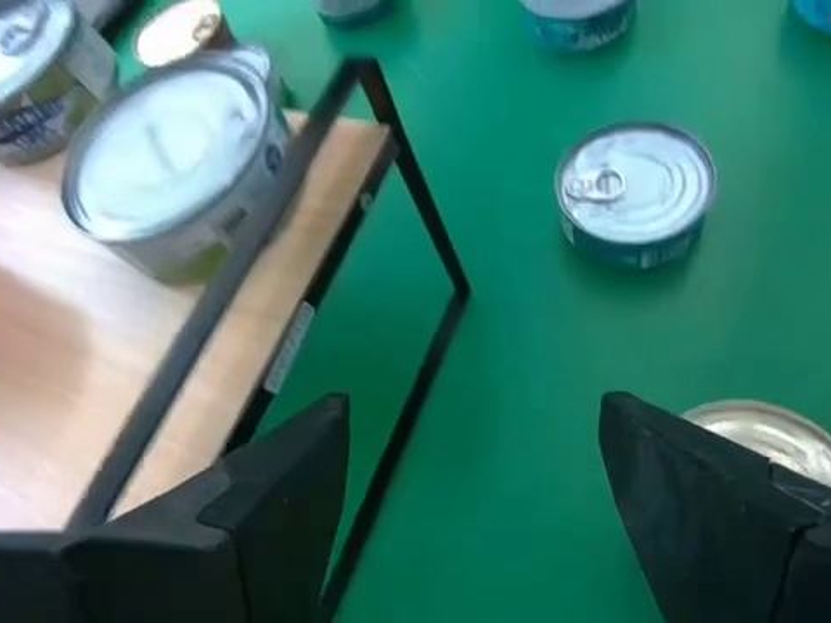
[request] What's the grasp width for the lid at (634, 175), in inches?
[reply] Something like 3.3 in.
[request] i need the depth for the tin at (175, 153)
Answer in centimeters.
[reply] About 20.0 cm from the camera.
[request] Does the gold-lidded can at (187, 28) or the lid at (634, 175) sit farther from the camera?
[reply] The gold-lidded can, I'd say.
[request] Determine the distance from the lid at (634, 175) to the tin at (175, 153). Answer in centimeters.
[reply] Just about 23.8 cm.
